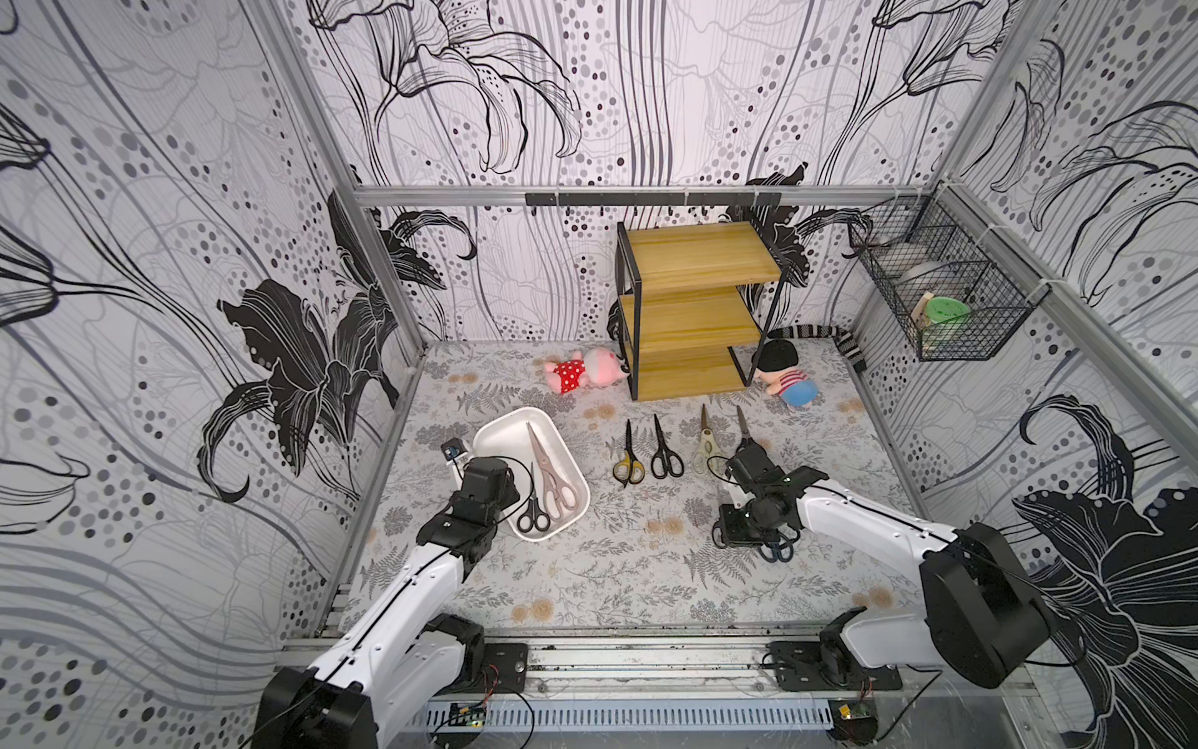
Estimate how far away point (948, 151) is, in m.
0.884
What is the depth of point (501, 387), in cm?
115.1
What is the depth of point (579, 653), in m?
0.779
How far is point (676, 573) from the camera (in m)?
0.854
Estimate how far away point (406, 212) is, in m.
0.978
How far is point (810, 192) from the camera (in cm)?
95.3
